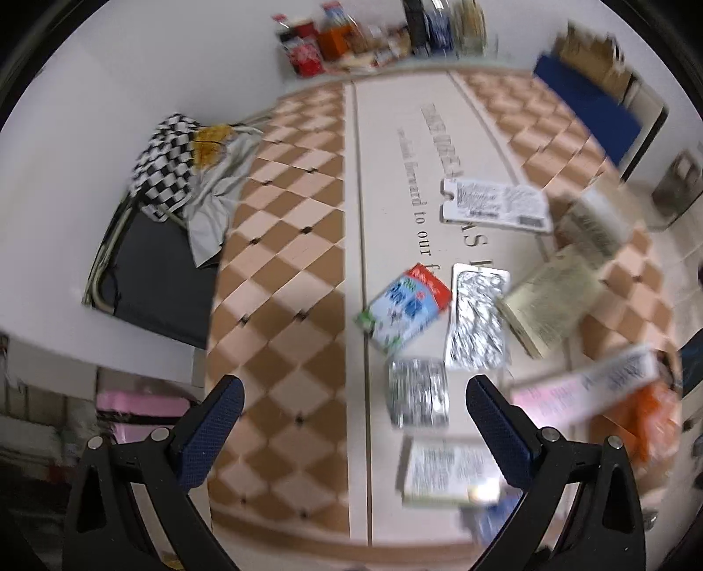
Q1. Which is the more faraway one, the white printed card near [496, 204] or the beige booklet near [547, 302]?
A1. The white printed card.

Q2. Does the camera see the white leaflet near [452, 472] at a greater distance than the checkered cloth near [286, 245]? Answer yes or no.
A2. no

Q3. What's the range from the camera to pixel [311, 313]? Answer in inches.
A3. 12.1 inches or so.

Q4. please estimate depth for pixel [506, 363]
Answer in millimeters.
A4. 235 millimeters, roughly.

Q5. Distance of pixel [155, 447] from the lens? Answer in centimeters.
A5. Roughly 6.2 centimeters.

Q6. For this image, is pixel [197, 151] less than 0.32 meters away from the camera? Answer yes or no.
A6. no

